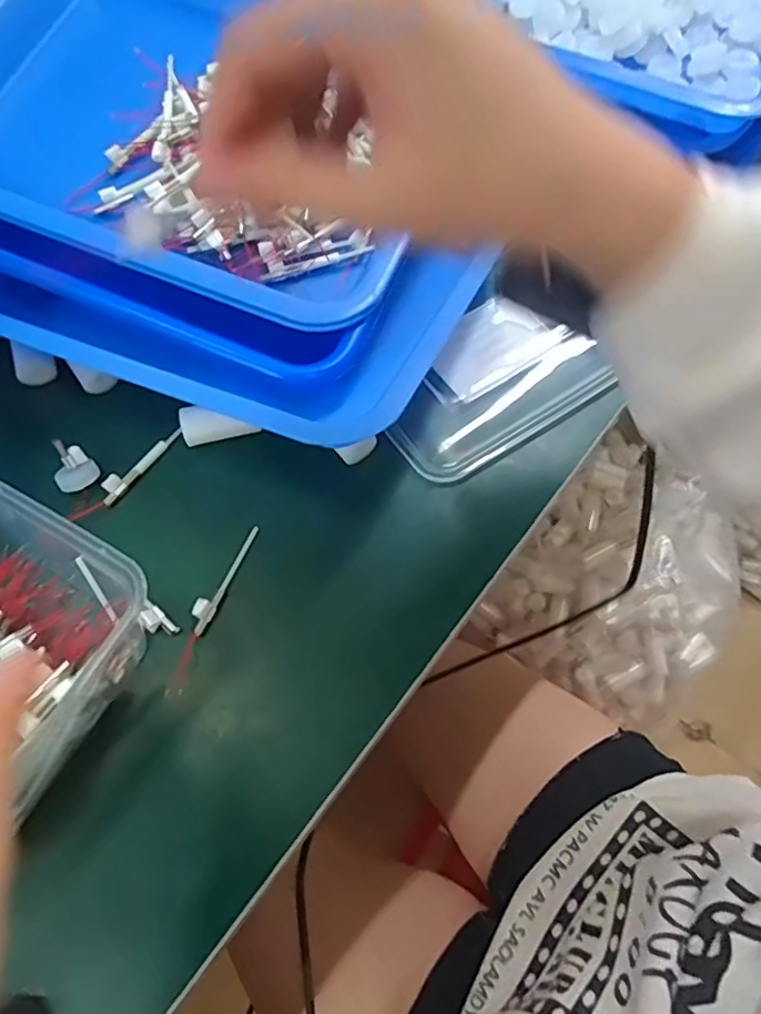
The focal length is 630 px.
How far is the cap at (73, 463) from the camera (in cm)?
32.5
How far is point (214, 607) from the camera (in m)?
0.297
